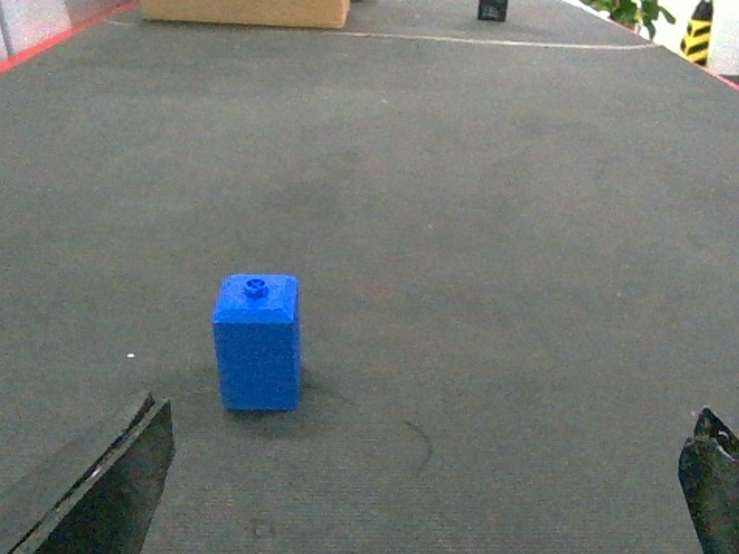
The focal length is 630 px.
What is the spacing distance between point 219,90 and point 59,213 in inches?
17.09

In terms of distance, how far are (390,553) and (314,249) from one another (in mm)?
303

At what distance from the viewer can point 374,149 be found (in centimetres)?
78.2

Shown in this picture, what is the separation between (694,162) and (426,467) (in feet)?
2.09

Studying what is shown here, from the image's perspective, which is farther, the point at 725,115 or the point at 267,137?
the point at 725,115

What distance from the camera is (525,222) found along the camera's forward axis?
24.59 inches

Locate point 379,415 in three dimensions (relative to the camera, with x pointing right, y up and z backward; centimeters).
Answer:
(0.6, -8.5, -38.9)

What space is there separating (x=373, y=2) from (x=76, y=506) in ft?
6.35

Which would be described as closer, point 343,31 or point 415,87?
point 415,87

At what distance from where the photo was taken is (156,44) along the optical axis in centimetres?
122.3

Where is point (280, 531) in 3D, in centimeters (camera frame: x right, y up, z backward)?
(-4.5, -12.9, -32.0)

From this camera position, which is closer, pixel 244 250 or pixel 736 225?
pixel 244 250

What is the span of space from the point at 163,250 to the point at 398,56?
32.28 inches

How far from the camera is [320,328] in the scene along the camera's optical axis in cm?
46.2

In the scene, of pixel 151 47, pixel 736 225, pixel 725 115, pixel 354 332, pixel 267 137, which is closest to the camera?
pixel 354 332

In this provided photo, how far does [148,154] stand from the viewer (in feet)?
2.43

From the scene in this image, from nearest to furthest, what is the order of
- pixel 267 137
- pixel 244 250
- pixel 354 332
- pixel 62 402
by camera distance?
pixel 62 402
pixel 354 332
pixel 244 250
pixel 267 137

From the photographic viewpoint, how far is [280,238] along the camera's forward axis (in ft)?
1.89

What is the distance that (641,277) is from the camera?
0.54m

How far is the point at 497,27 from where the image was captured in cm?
153.7

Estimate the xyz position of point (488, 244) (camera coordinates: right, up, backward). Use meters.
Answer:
(0.111, 0.030, -0.582)

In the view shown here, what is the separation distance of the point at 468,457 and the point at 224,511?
13.7 cm

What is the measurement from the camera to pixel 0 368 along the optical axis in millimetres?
415
